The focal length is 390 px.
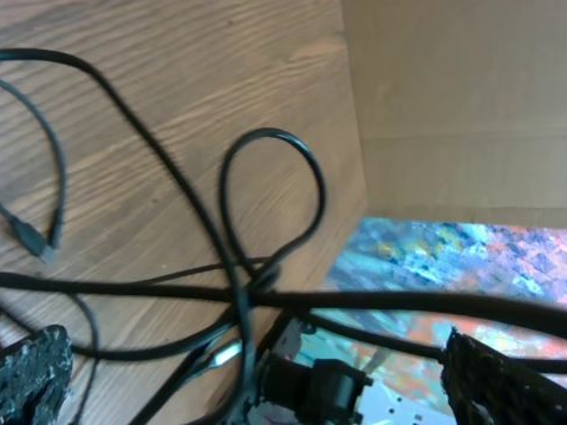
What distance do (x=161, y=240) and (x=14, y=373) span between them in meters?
0.347

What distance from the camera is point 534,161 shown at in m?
0.771

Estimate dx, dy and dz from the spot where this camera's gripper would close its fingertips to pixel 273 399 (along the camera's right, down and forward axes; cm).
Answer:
(-0.8, 22.7, 43.8)

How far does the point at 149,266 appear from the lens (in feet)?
1.300

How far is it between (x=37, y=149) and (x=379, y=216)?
83.4 centimetres

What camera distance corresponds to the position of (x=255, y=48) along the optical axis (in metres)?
0.535

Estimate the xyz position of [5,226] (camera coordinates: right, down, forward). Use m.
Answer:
(-0.209, 0.010, 0.275)

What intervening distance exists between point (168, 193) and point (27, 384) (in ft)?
1.149

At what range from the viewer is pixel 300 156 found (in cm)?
66.5

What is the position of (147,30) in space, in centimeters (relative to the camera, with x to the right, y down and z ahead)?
(-13.6, -18.2, 37.4)

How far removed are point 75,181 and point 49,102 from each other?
0.067 meters

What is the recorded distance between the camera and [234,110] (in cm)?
50.2

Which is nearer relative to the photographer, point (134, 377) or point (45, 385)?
point (45, 385)

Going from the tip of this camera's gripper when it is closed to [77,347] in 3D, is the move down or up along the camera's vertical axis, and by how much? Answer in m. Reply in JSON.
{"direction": "down", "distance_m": 0.087}

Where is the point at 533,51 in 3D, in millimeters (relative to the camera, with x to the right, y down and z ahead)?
(430, -278, 682)

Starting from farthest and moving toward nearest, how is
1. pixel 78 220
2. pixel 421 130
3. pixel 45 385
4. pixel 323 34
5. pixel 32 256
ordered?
1. pixel 421 130
2. pixel 323 34
3. pixel 78 220
4. pixel 32 256
5. pixel 45 385

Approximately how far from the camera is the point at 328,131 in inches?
29.85

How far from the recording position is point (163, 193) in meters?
0.408

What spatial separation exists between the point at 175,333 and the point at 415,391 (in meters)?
1.159

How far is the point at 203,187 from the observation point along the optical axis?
1.514ft

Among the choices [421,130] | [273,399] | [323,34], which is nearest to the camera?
[273,399]

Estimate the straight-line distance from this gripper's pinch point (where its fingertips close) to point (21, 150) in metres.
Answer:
0.282

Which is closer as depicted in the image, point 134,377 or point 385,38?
point 134,377

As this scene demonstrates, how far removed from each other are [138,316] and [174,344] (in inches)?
1.91

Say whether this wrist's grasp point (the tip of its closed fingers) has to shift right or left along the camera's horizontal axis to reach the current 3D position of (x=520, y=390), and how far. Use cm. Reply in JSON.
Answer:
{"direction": "right", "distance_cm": 4.9}

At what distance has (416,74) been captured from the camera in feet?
2.575

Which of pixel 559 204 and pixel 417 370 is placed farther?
pixel 417 370
